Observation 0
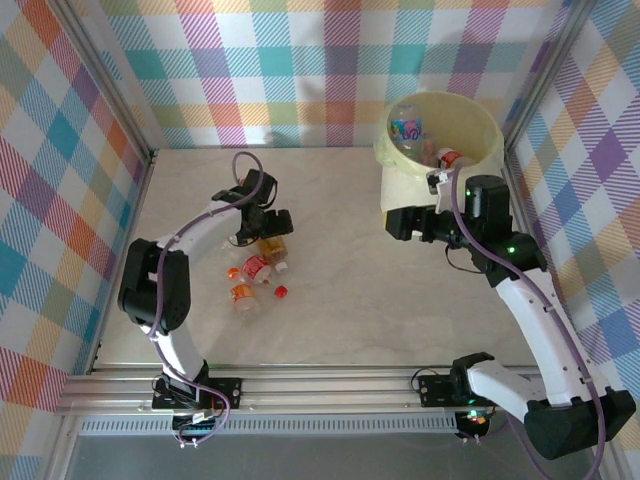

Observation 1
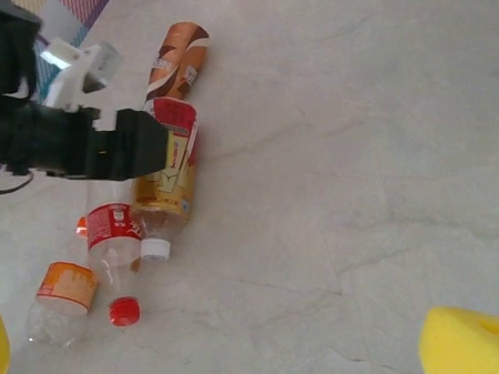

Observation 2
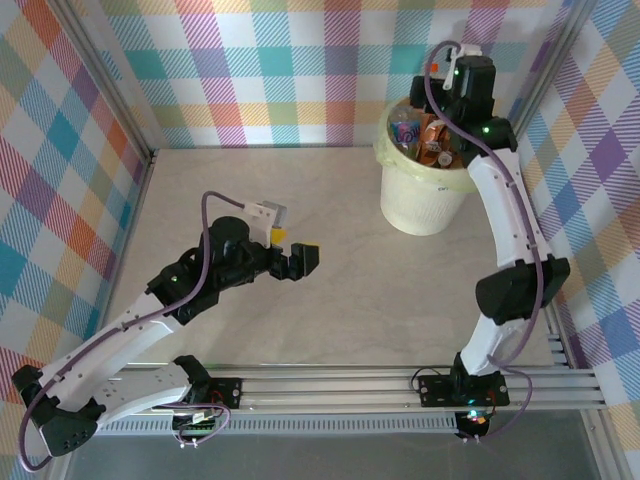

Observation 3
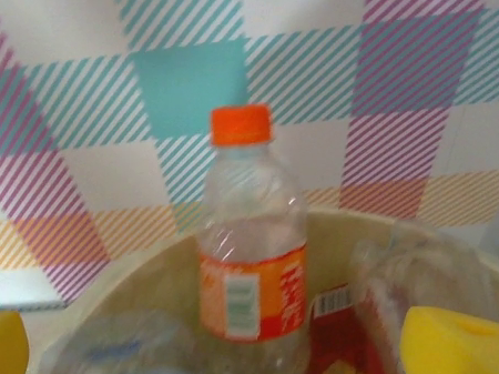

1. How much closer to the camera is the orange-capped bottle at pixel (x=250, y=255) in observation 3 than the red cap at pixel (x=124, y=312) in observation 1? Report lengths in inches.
9.0 in.
